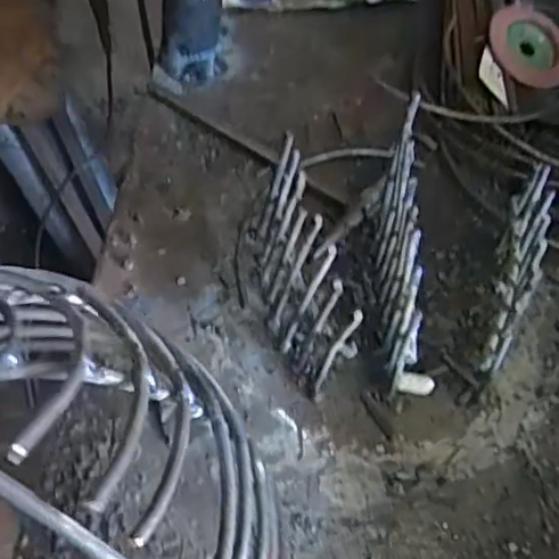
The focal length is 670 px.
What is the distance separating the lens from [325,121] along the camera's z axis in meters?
0.59

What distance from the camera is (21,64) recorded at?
1020mm

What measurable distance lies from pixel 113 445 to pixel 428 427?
7.53 inches

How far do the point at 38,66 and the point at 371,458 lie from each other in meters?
0.88

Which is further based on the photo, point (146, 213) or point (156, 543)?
point (146, 213)

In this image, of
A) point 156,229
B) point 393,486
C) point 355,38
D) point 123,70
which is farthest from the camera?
point 123,70

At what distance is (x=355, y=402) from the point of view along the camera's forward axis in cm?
42.2

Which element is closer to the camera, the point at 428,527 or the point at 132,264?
the point at 428,527

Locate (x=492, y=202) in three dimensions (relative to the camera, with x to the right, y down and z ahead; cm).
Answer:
(17.5, -6.3, 55.0)

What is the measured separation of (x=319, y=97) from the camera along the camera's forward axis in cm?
60.2

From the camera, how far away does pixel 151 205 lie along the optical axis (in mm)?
493

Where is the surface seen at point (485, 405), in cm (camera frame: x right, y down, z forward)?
(13.3, 8.1, 43.2)

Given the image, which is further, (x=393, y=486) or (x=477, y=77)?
(x=477, y=77)

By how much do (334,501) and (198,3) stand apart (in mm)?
391

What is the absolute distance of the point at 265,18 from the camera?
0.66 meters

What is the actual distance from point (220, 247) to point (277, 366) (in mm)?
101

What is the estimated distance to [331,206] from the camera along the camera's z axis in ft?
1.68

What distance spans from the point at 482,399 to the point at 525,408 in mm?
29

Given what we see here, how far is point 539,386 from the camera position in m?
0.45

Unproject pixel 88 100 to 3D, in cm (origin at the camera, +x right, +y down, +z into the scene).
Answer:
(-38.3, -35.8, 133.6)

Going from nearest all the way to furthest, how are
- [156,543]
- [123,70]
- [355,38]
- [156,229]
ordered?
[156,543], [156,229], [355,38], [123,70]

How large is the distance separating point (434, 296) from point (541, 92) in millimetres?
250

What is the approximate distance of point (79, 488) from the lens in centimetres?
36.4
